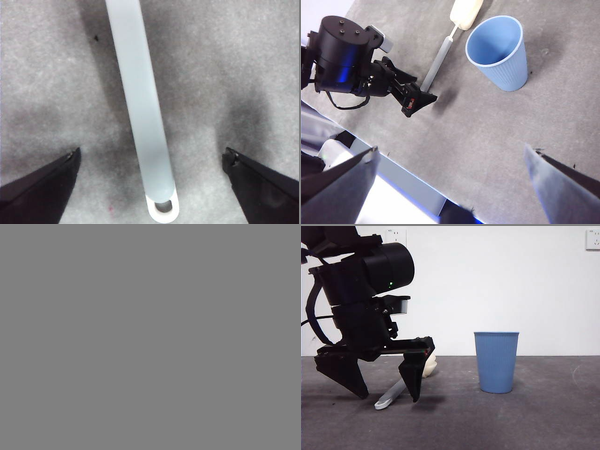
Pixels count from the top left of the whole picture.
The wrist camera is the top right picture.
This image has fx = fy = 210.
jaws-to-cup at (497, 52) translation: right by 7.5 cm / up by 3.6 cm / forward by 26.1 cm
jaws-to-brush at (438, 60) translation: left by 3.3 cm / up by 0.8 cm / forward by 36.5 cm
